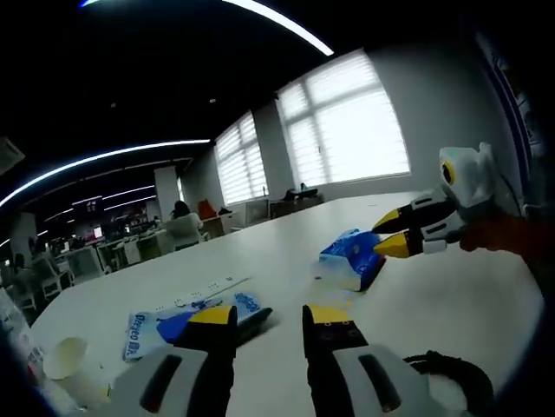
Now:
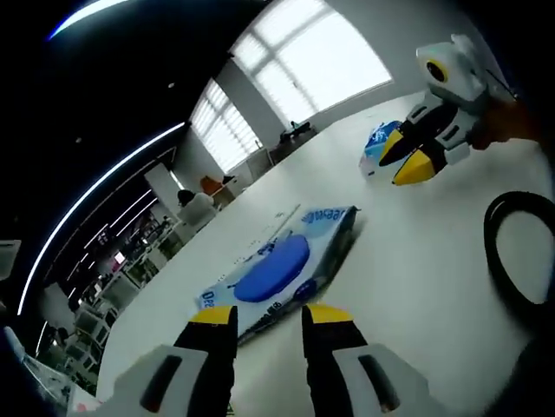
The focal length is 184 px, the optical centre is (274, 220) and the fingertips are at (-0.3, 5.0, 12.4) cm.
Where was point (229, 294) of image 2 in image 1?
[154, 325]
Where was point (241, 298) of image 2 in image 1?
[162, 335]
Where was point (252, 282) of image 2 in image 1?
[174, 326]
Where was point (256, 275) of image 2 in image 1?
[179, 321]
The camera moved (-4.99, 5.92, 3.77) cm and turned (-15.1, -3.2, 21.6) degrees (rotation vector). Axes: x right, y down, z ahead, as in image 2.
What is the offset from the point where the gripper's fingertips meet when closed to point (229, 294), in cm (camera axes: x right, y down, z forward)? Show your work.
Same point in image 1: (154, 325)
Lens distortion: too large to triangulate
Depth by eye ~ 21.3 cm
Right of the camera ~ -5.7 cm
Down from the camera ~ 9.2 cm
Offset = (right, down, depth) - fingertips = (-5.7, 9.2, 21.3) - (-0.3, 5.0, 12.4) = (-5.4, 4.2, 8.9) cm
Would the fingertips close on that exact spot? no
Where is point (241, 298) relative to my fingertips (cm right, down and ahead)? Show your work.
Same point in image 1: (162, 335)
Lens distortion: too large to triangulate
Depth by eye ~ 19.2 cm
Right of the camera ~ -3.8 cm
Down from the camera ~ 8.8 cm
Offset = (right, down, depth) - fingertips = (-3.8, 8.8, 19.2) - (-0.3, 5.0, 12.4) = (-3.5, 3.8, 6.8) cm
Would the fingertips close on that exact spot? no
